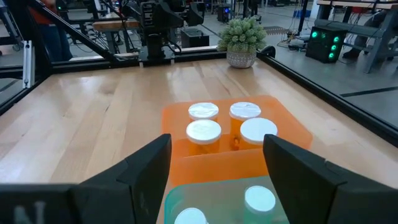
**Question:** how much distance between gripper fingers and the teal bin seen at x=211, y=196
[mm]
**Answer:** 93

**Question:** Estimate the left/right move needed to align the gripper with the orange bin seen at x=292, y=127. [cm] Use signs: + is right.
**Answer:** +11.5

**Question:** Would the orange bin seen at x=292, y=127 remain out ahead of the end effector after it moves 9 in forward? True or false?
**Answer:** false

